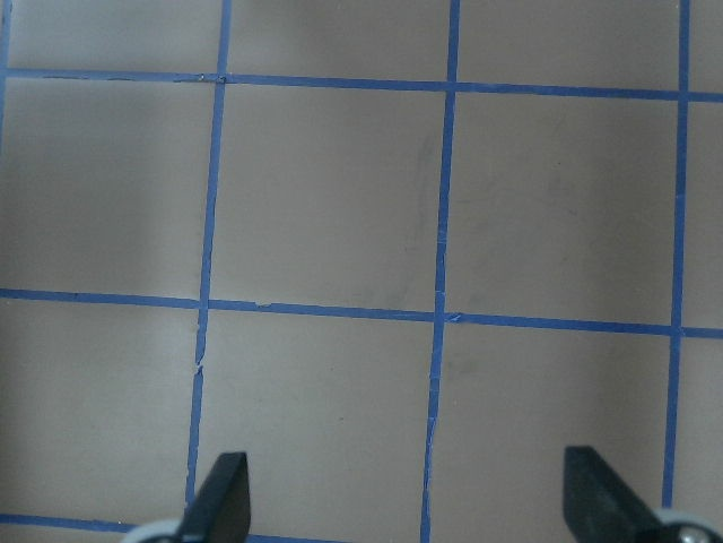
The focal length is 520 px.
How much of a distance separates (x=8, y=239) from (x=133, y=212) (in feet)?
0.457

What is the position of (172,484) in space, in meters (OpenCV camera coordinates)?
(-0.197, 0.219, 0.542)

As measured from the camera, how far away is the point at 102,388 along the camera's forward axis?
54.7 cm

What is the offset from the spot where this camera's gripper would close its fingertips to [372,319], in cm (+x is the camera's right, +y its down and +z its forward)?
(-0.3, -1.0, 37.9)

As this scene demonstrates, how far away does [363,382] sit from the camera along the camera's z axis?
1.767 ft

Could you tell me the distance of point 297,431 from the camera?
54.0 centimetres

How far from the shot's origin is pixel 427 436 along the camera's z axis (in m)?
0.534

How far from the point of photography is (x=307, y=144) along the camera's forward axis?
547 millimetres

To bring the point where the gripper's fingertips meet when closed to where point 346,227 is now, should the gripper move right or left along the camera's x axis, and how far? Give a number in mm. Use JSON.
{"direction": "left", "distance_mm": 30}

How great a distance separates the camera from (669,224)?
530 millimetres

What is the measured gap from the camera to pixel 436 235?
0.540 m

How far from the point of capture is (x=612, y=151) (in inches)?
21.05

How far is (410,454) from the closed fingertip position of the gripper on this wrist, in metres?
0.397

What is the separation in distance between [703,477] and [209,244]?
554 millimetres

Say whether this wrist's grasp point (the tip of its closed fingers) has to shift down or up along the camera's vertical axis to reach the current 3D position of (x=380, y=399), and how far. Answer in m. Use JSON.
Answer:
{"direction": "down", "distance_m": 0.072}

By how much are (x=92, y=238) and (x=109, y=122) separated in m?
0.124

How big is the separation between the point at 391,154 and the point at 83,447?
0.444 meters

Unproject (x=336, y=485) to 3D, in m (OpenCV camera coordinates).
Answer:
(-0.028, 0.218, 0.537)

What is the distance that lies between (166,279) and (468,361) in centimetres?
32.4

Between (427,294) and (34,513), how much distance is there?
18.56 inches

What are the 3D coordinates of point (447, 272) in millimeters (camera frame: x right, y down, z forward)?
(87, -1, 538)

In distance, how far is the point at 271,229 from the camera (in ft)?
1.793
